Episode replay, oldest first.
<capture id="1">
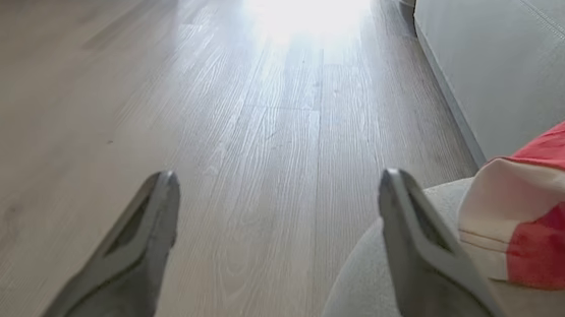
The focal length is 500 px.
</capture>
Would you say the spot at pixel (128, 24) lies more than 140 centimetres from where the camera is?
Yep
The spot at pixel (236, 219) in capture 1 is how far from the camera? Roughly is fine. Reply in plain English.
84 centimetres, roughly.
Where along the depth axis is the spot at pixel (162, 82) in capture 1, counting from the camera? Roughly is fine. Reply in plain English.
131 centimetres.
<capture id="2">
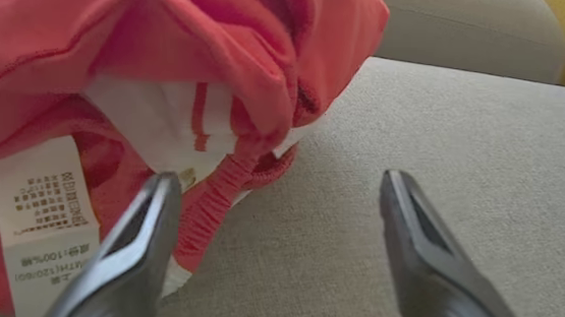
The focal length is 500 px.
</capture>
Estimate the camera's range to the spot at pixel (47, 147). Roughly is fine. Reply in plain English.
Roughly 15 centimetres.
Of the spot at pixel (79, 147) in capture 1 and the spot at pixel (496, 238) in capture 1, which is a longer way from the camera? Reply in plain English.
The spot at pixel (79, 147) in capture 1, by depth.
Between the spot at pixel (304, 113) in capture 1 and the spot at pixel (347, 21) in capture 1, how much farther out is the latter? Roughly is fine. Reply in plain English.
By about 65 centimetres.
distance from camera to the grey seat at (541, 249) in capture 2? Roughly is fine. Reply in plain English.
Looks like 32 centimetres.
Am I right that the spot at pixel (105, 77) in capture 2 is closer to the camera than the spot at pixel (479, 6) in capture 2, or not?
Yep
